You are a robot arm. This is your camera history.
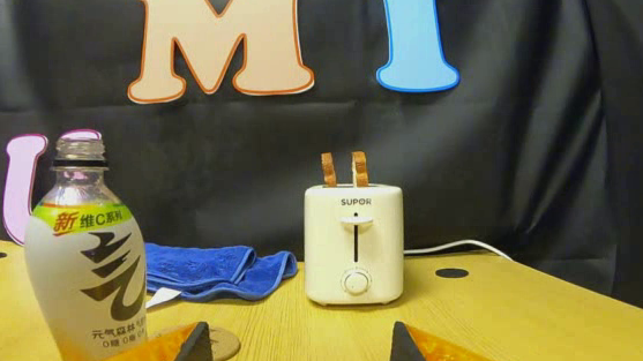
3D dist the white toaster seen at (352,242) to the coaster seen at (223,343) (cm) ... 19
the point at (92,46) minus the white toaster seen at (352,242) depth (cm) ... 20
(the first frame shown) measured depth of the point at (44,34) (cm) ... 62
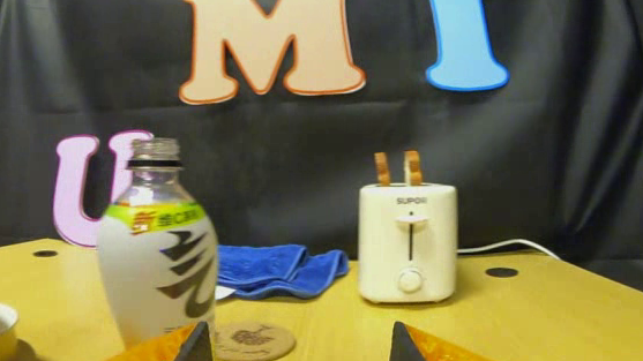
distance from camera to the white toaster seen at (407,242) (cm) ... 42
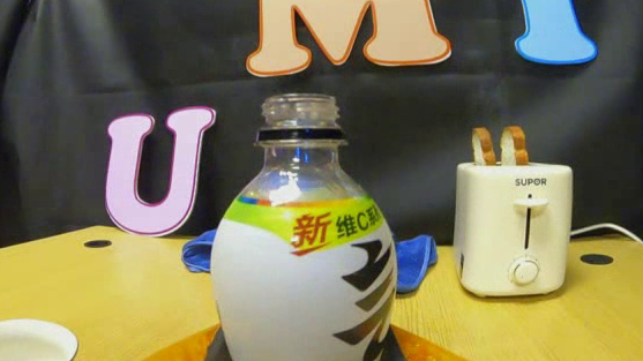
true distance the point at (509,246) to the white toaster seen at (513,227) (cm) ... 2
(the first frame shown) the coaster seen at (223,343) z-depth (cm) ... 31
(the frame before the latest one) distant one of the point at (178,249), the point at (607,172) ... point at (607,172)
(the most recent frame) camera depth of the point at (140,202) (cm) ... 70
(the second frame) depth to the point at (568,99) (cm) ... 60
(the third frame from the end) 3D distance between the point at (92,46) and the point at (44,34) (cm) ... 18
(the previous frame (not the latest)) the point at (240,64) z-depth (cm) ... 65
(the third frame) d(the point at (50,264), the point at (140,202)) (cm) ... 28
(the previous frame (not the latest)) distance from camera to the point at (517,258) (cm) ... 60
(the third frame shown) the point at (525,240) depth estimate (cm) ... 34
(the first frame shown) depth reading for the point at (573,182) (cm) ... 67
